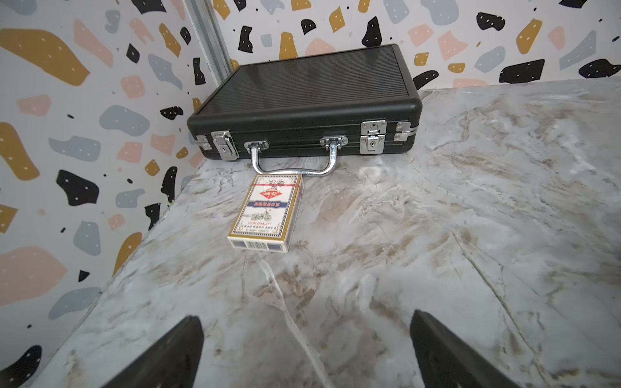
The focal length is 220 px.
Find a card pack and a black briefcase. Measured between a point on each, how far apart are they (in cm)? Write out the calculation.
Card pack: pixel (265, 213), depth ≈ 22.4 cm
Black briefcase: pixel (302, 100), depth ≈ 28.1 cm
Gap across the image ≈ 13.9 cm
Depth gap = 28.1 - 22.4 = 5.7 cm
Distance = sqrt(gap across the image^2 + depth gap^2) = sqrt(13.9^2 + 5.7^2) = 15.0 cm
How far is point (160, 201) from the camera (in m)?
0.342
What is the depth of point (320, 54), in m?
0.388
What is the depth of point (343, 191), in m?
0.252
